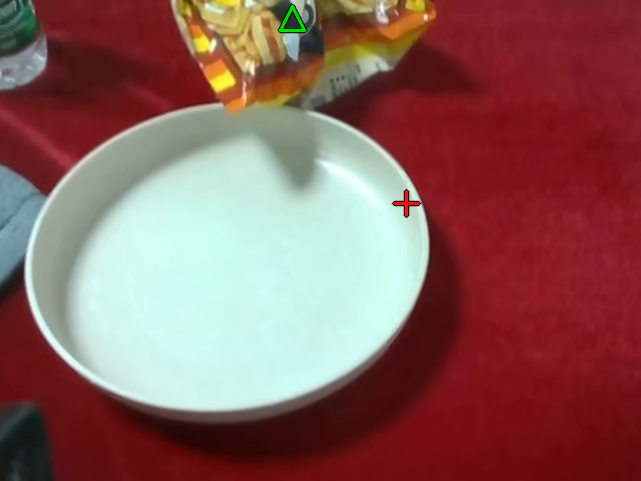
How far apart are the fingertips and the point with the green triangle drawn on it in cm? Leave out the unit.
41.3
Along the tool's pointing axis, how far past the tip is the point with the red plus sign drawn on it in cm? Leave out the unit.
33.6
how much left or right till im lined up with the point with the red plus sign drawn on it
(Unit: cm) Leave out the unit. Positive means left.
-3.2
